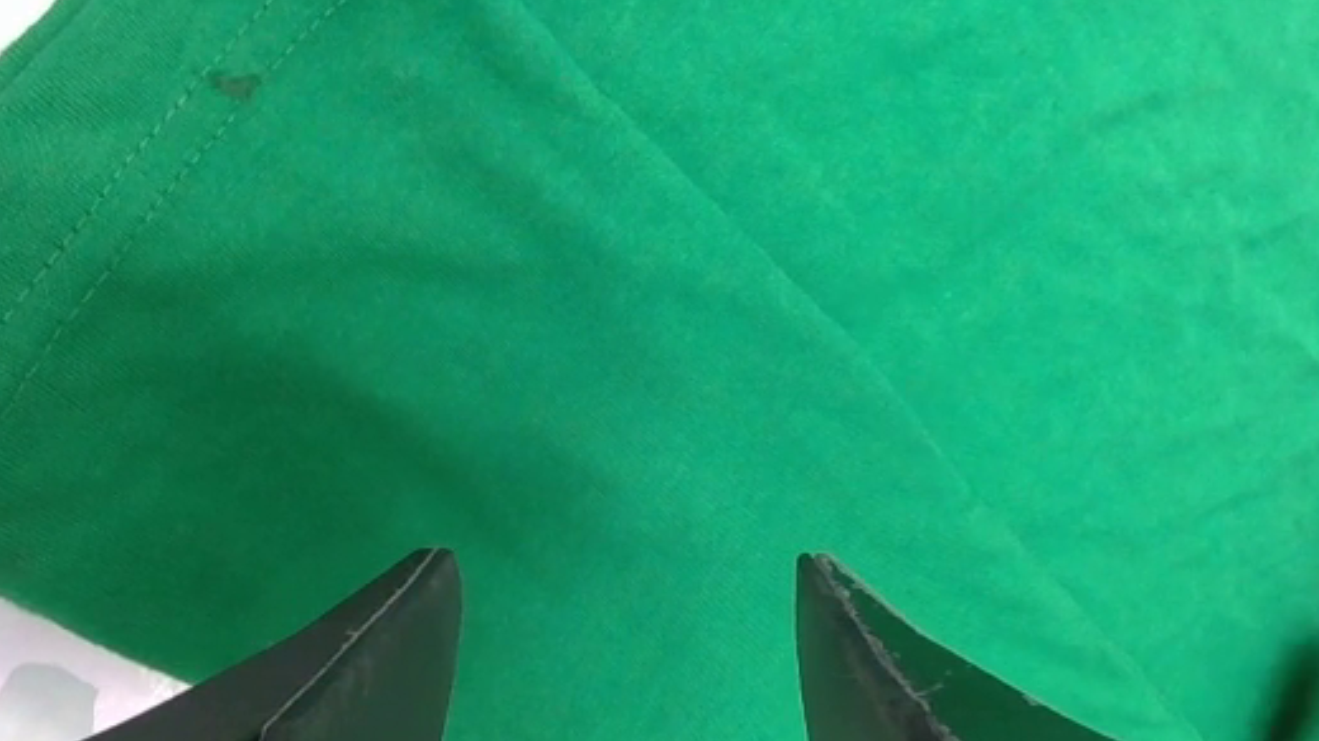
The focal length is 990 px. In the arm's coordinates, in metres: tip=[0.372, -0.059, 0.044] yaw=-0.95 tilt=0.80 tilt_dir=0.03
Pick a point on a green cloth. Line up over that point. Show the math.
Green cloth: pixel (620, 196)
Spot straight below the gripper: (535, 511)
Gap right in the image ≈ 0.017 m
Gap up in the image ≈ 0.054 m
Image right, in the arm's axes = (cos(yaw), sin(yaw)) = (cos(-0.95), sin(-0.95)) = (0.582, -0.813)
Image up, in the arm's axes = (-sin(yaw), cos(yaw)) = (0.813, 0.582)
Move = gap right × image right + gap up × image up = 0.017 × (0.582, -0.813) + 0.054 × (0.813, 0.582) = (0.054, 0.018) m
Target = tip + move = (0.372, -0.059) + (0.054, 0.018) = (0.426, -0.041) m
Distance to move = √(0.054² + 0.018²) = 0.057 m
Lined up before moving (within 0.02 m)? 0.057 ≥ 0.02, so no
